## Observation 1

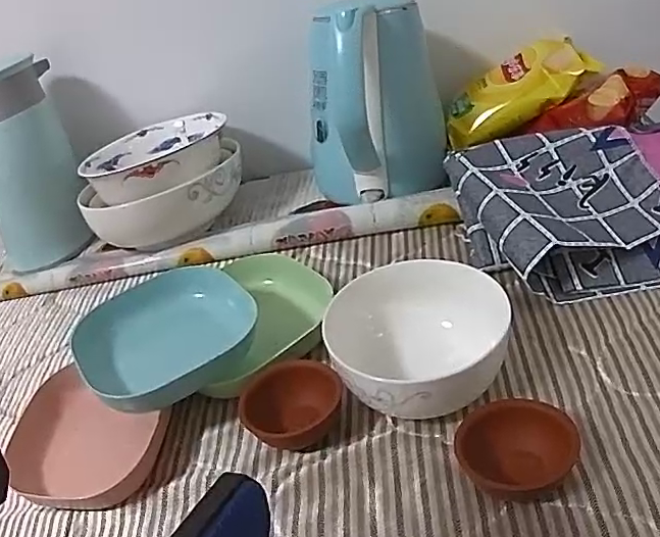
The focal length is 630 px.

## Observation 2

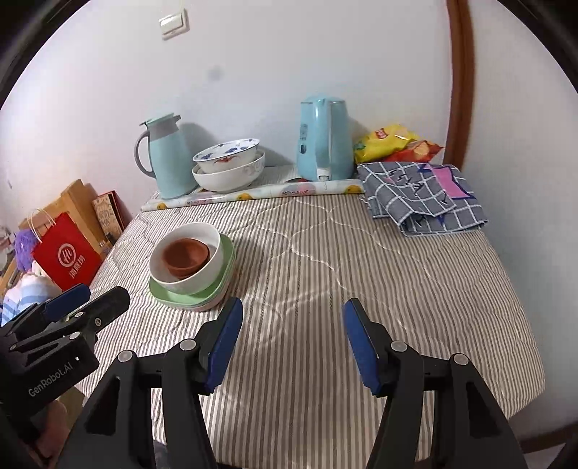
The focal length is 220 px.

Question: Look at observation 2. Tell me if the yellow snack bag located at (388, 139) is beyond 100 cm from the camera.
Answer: no

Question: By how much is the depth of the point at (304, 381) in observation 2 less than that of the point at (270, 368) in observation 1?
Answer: 21.1 cm

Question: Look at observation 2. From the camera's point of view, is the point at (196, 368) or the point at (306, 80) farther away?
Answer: the point at (306, 80)

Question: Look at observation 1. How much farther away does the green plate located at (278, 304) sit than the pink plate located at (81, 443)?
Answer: approx. 8.6 cm

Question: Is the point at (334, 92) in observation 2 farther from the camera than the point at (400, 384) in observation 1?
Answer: yes

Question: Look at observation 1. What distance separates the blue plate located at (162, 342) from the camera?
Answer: approx. 48.6 cm

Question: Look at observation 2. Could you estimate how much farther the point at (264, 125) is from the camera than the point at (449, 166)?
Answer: approx. 13.3 cm

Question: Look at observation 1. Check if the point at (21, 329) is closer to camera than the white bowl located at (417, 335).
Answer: no

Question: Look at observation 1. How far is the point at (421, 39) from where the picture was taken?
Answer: approx. 59.9 cm

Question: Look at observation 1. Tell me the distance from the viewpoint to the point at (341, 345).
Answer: approx. 41.1 cm

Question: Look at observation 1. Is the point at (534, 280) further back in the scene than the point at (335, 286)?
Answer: no

